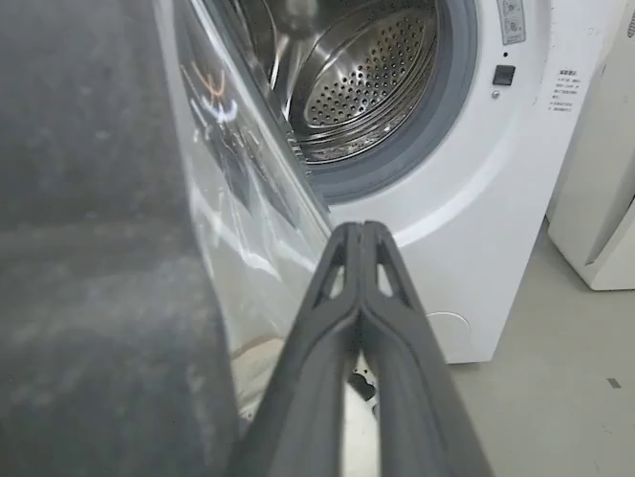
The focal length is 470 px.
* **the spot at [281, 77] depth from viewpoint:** 84.3 centimeters
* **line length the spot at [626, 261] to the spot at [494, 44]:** 63.6 centimeters
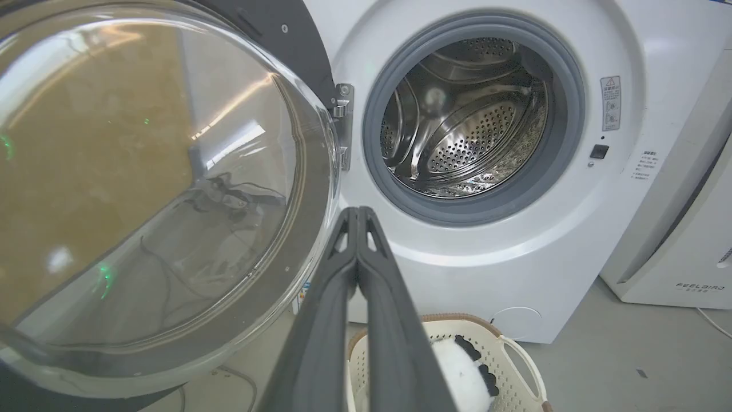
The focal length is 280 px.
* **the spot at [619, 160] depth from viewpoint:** 41.8 centimeters
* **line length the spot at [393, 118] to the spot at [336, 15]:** 44.9 centimeters
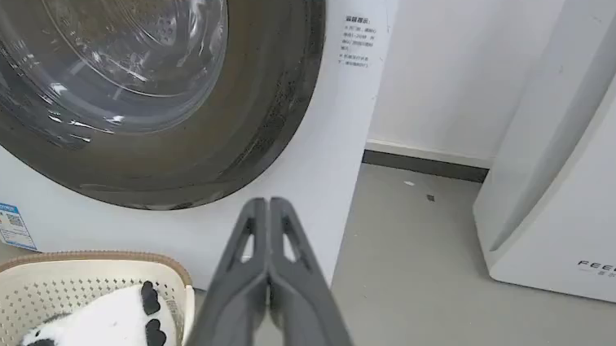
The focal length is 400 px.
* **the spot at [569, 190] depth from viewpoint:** 63.3 centimeters
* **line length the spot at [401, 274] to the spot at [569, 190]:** 30.8 centimeters
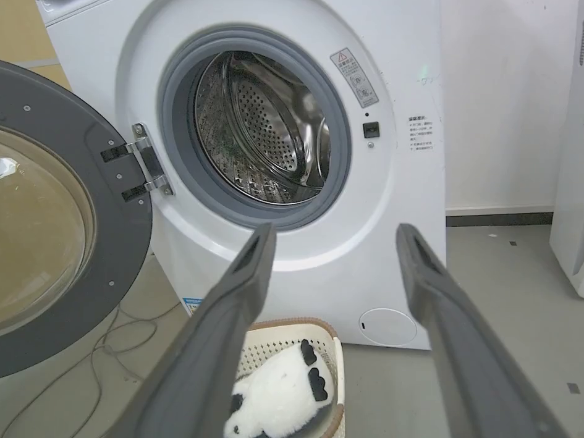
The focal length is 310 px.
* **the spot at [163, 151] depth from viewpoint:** 58.1 centimeters
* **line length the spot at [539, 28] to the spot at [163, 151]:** 89.3 centimeters
